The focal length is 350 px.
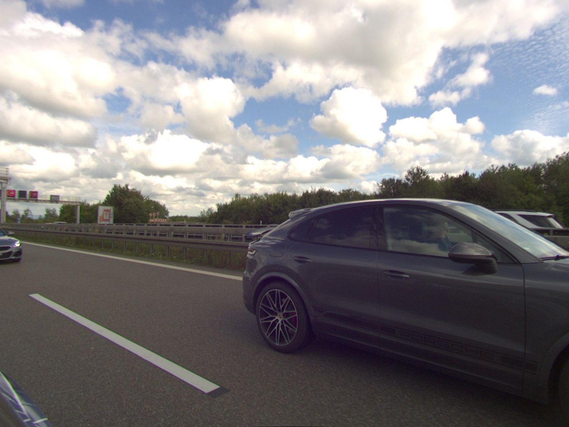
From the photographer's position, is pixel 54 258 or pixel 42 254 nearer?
pixel 54 258

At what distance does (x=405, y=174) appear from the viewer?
53.7 metres

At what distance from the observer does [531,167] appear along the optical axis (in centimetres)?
6956

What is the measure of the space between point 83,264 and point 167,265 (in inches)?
119

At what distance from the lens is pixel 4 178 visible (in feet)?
131

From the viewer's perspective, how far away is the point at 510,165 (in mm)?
73380

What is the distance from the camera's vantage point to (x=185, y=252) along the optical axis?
13558 mm

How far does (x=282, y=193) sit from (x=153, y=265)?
67.5m

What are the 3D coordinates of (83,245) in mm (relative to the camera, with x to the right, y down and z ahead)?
(-11338, 1761, 20380)

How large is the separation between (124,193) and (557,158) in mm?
86081

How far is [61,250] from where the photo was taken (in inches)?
725

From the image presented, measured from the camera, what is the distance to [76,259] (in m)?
14.0

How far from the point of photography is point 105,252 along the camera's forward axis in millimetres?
16986

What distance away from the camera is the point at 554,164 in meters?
65.7

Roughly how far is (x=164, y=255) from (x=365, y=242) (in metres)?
11.9

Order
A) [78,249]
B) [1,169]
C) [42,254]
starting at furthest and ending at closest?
[1,169], [78,249], [42,254]

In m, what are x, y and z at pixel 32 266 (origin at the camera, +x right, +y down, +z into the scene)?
(-8.31, 1.70, 11.94)

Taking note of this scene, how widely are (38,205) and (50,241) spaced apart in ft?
211

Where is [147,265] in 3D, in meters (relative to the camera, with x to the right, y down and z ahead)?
(-4.50, 1.65, 11.76)

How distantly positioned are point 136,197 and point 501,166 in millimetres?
79095

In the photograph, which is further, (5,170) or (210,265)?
(5,170)

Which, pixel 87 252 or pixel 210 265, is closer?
pixel 210 265

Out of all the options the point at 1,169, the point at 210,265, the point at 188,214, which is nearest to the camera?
the point at 188,214
